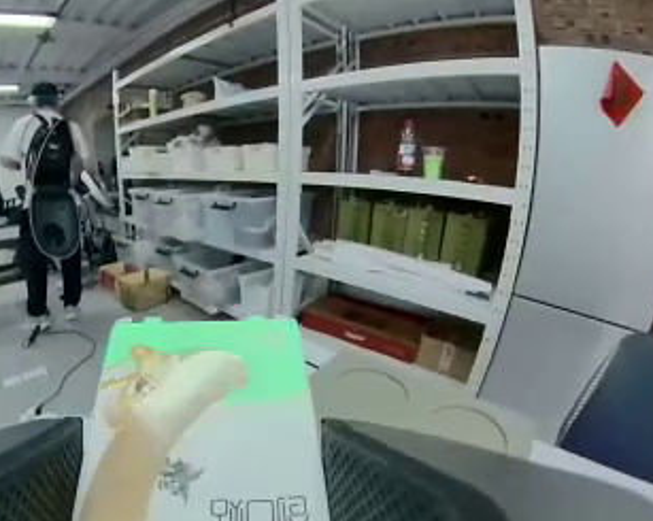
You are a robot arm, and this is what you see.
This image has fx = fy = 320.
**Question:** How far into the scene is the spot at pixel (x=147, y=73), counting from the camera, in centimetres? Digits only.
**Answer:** 201

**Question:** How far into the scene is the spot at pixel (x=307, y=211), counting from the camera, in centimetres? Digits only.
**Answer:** 197

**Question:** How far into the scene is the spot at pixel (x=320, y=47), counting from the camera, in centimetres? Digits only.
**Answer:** 190

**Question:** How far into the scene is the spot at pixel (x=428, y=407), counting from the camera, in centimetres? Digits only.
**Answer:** 34

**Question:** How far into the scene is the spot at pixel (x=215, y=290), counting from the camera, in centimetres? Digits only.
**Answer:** 179

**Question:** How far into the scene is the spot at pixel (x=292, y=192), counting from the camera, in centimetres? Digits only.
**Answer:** 155

